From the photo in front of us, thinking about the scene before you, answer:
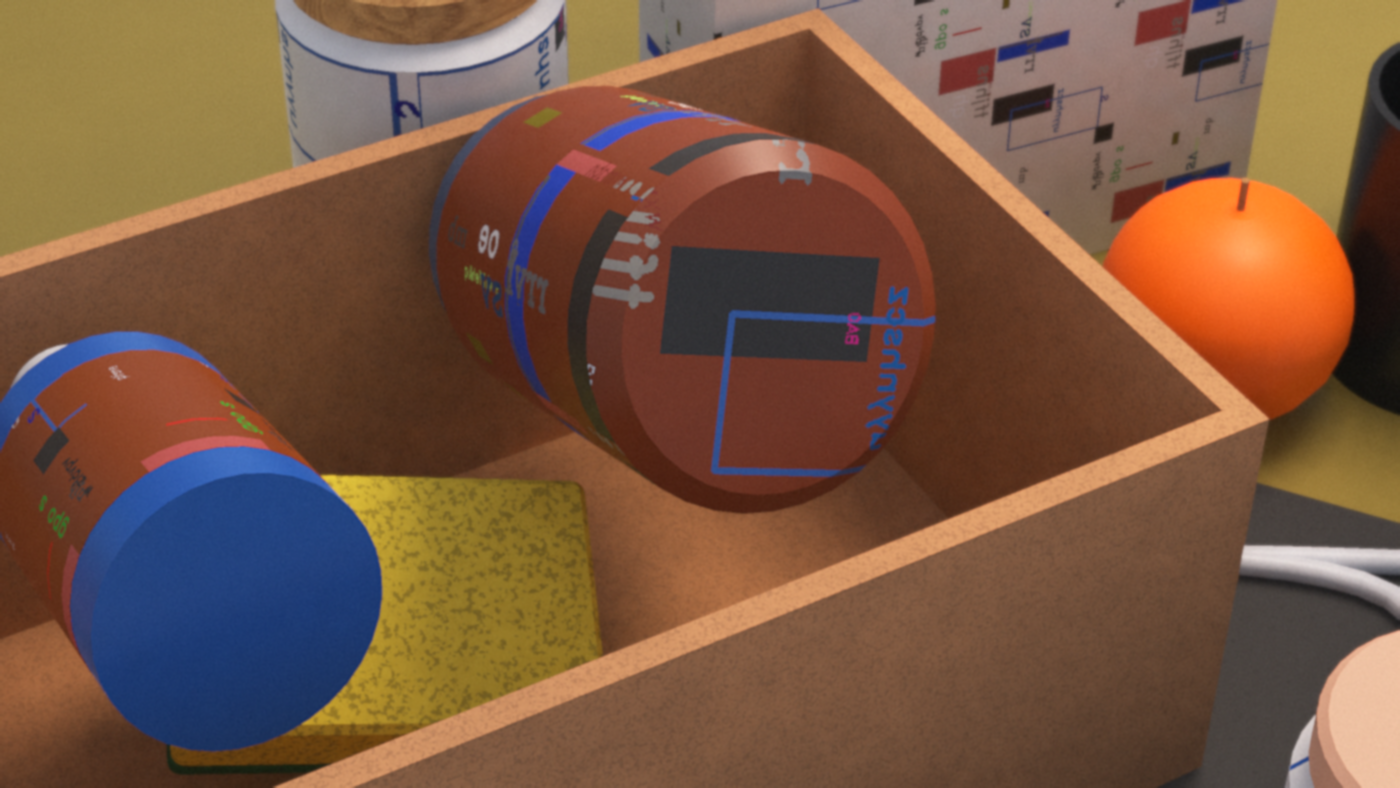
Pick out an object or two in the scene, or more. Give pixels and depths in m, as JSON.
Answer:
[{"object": "bottle", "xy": [182, 542], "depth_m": 0.545}]

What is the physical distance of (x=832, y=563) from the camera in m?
0.748

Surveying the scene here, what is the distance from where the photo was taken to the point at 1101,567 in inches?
24.38

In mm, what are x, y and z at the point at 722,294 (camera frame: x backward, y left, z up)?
(-588, -5, 22)

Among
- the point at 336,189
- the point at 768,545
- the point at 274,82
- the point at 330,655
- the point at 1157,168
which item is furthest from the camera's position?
the point at 274,82

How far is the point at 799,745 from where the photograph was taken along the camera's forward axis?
600 mm

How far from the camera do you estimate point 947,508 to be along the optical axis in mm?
761

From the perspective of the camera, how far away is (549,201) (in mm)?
623

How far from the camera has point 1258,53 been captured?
0.837 metres

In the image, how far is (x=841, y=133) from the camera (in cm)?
74.5

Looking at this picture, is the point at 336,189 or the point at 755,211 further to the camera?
the point at 336,189

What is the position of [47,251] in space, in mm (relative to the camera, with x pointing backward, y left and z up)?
(-663, 162, 35)

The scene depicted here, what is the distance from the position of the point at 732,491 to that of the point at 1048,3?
25.1cm

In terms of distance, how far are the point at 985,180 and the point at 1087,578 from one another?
12.1cm

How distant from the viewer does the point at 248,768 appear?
0.654 metres

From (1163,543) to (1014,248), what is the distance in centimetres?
9.5

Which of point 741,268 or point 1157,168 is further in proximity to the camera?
point 1157,168

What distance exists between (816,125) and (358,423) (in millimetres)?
154
